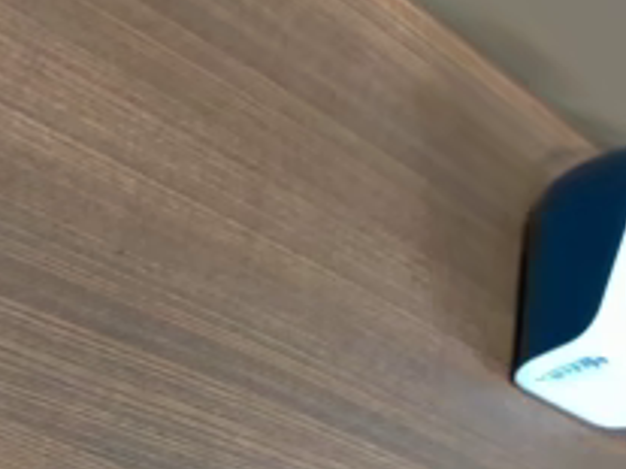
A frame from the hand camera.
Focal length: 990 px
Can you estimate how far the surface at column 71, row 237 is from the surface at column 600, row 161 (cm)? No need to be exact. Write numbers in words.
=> twenty-six centimetres
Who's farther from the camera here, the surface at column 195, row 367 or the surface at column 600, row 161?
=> the surface at column 600, row 161
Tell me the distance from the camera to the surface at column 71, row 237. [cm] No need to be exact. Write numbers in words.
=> thirty-five centimetres
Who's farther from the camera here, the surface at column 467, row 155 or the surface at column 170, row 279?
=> the surface at column 467, row 155
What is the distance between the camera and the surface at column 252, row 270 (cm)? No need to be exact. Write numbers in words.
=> forty centimetres
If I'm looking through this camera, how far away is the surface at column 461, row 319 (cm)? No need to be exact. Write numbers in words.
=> forty-seven centimetres
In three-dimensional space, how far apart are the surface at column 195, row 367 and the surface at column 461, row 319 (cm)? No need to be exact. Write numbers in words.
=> fifteen centimetres
